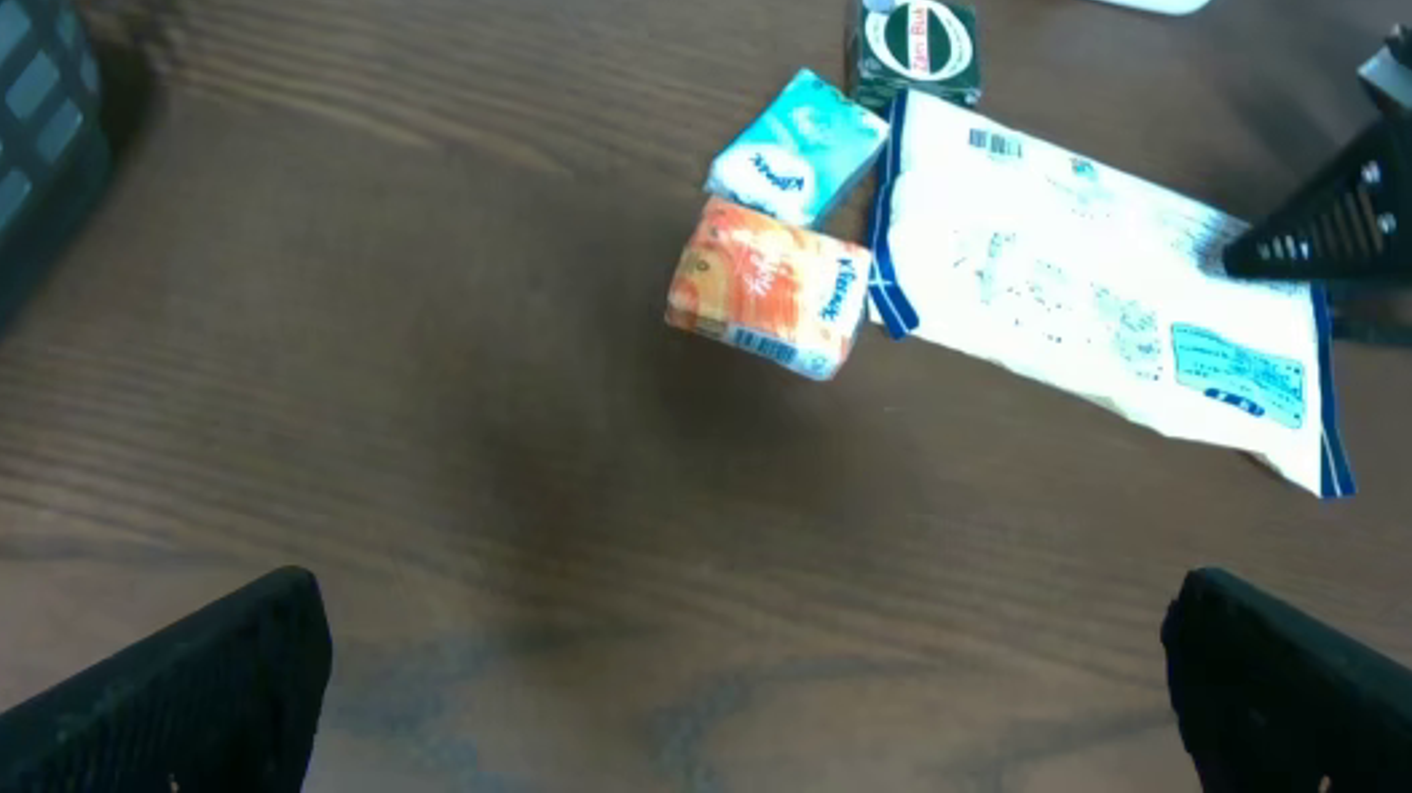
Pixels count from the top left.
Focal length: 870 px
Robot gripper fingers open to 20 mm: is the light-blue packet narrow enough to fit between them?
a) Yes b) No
b
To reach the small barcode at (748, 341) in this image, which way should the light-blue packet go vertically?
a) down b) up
a
